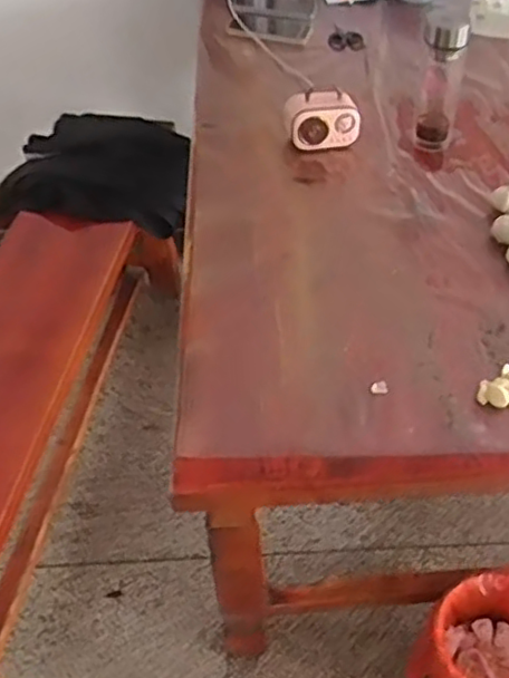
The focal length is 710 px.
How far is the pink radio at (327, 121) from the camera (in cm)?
109.7
